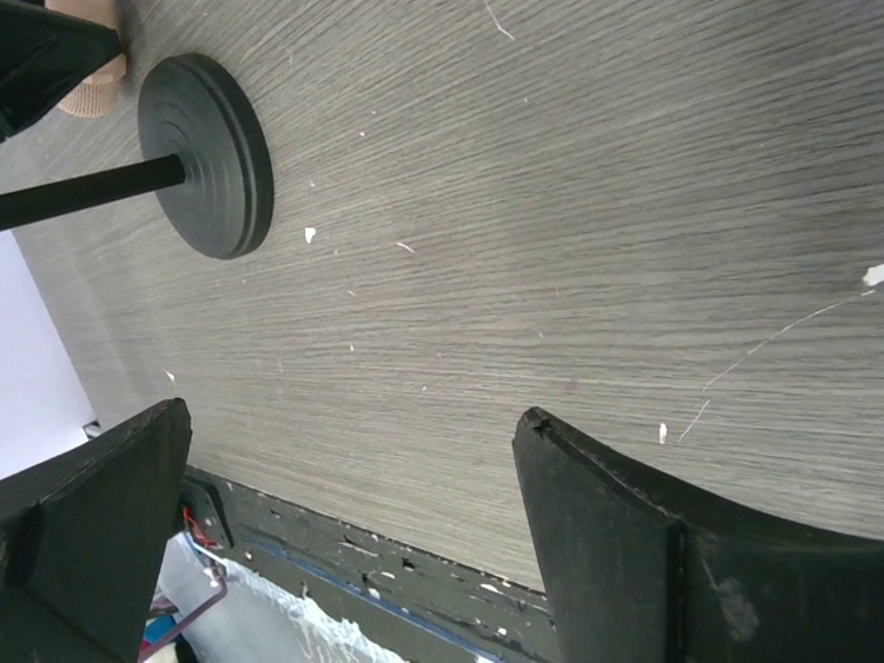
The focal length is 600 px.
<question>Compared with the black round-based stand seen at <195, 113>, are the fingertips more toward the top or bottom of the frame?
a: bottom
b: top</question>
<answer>a</answer>
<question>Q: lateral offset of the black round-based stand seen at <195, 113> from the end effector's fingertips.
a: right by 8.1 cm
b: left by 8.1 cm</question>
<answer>b</answer>
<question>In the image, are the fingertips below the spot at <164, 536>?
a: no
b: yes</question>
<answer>a</answer>
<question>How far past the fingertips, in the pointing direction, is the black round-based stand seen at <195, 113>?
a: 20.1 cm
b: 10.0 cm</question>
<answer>a</answer>
